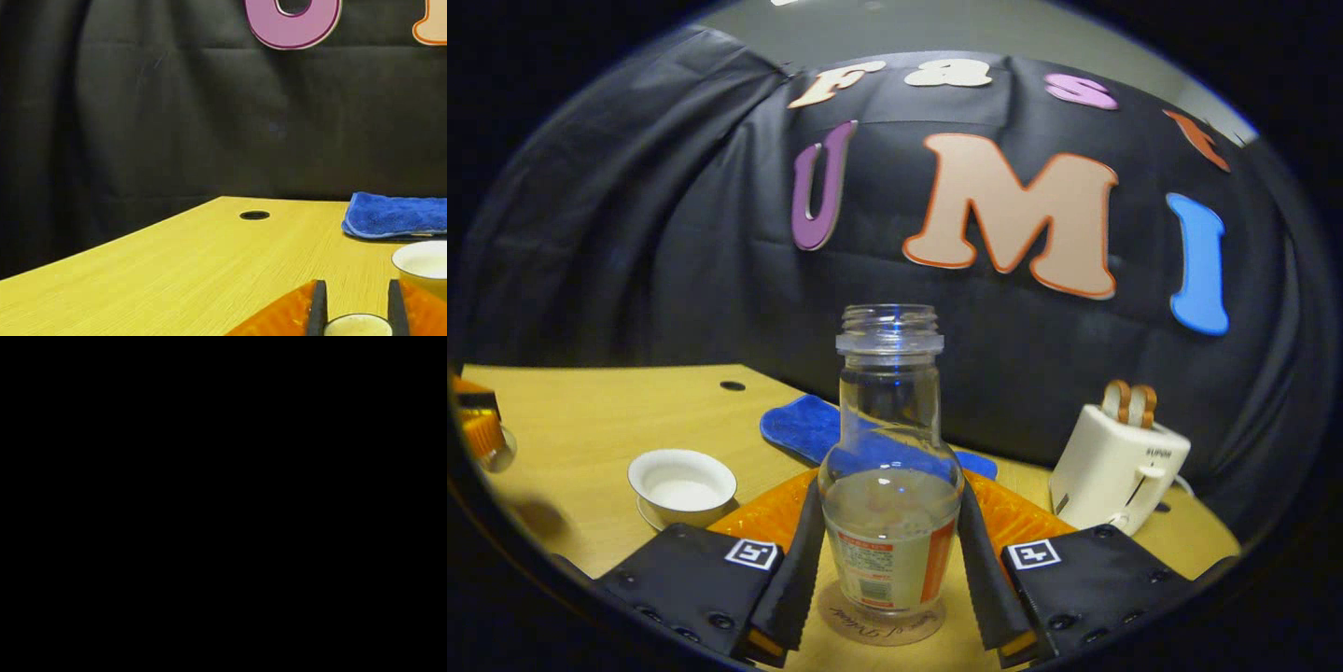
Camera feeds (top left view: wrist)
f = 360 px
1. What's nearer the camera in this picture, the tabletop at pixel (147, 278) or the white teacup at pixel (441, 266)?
Of the tabletop at pixel (147, 278) and the white teacup at pixel (441, 266), the one in front from the camera's view is the white teacup.
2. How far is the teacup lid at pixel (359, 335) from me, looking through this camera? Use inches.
Seen from the camera, the teacup lid at pixel (359, 335) lies at a depth of 4 in.
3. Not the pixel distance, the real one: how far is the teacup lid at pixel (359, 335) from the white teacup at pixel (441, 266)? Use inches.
distance from the teacup lid at pixel (359, 335) to the white teacup at pixel (441, 266) is roughly 7 in
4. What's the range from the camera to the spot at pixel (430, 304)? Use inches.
Along the camera's viewing axis, the spot at pixel (430, 304) is 4 in out.
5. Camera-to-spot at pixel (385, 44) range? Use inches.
The estimated depth of the spot at pixel (385, 44) from the camera is 22 in.
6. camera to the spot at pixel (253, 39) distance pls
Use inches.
In camera coordinates, the spot at pixel (253, 39) has a depth of 26 in.
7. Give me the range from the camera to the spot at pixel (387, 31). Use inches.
The z-distance from the camera to the spot at pixel (387, 31) is 21 in.
